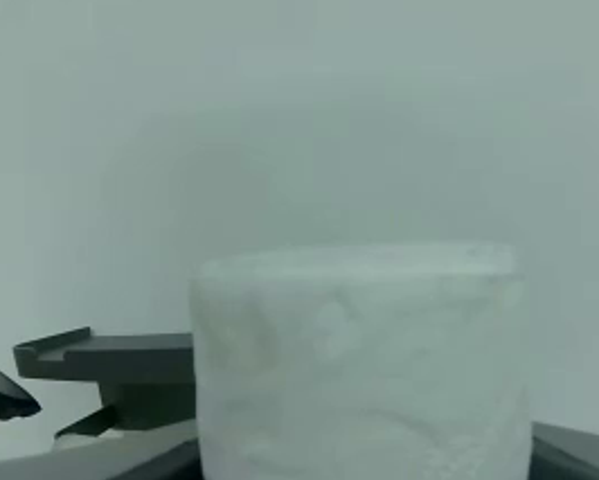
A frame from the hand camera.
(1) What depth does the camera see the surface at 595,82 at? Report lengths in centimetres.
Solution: Close to 23.3cm.
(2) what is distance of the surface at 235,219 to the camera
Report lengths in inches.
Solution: 10.9in.
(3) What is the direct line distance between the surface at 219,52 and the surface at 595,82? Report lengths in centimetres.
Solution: It comes to 35.8cm.
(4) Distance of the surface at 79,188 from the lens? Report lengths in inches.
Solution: The camera is 12.0in from the surface at 79,188.
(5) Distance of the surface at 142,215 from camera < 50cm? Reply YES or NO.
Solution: YES
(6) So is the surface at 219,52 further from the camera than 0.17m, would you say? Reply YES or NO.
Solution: YES
